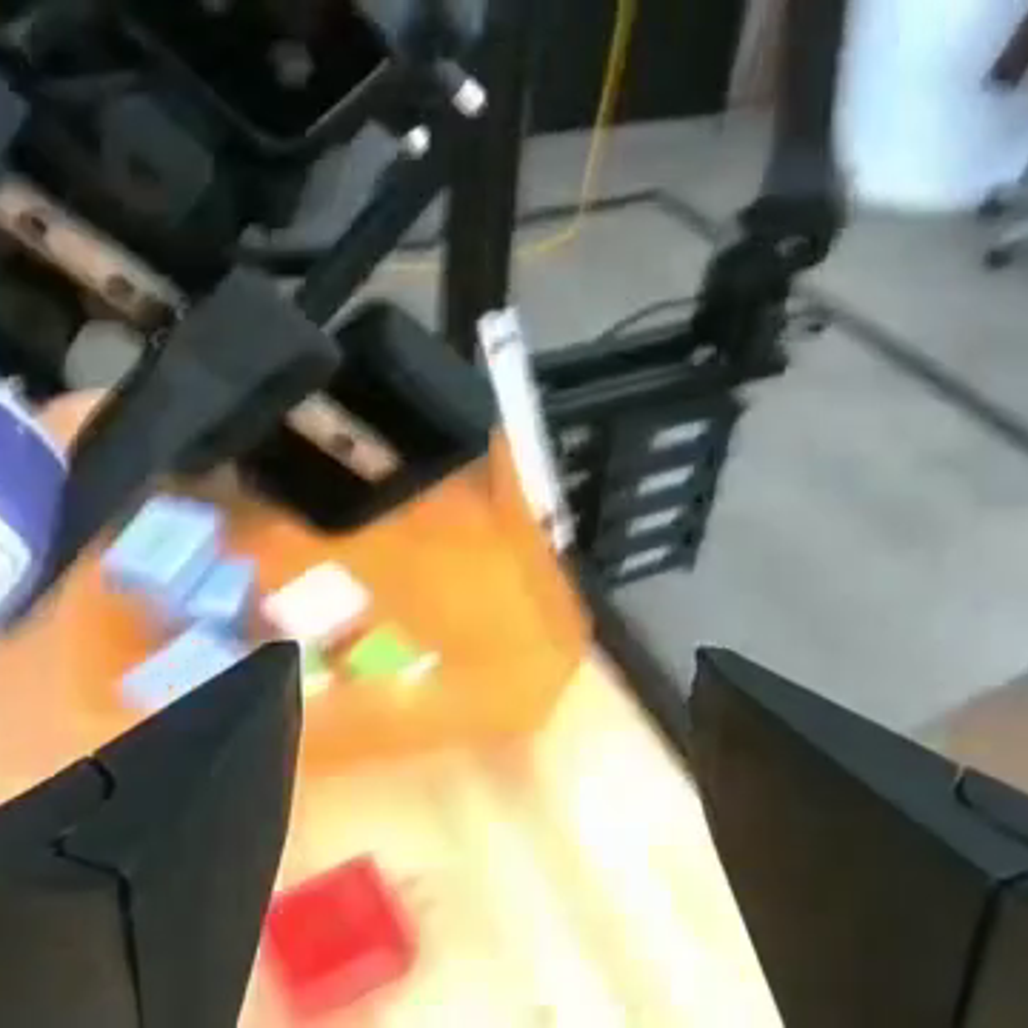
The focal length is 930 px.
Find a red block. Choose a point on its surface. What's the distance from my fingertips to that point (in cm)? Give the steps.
Where the fingertips would meet: pixel (491, 685), depth ~ 11.0 cm
Red block: pixel (335, 929), depth ~ 38.3 cm
Forward = object depth - fingertip depth = 38.3 - 11.0 = 27.3 cm
Right of the fingertips ~ -3.9 cm
Down from the fingertips ~ 15.0 cm
Distance = sqrt(forward**2 + right**2 + down**2) = sqrt(27.3**2 + (-3.9)**2 + 15.0**2) = 31.4 cm
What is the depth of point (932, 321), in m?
2.526
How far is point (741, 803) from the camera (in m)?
0.092
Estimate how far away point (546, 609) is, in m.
0.535
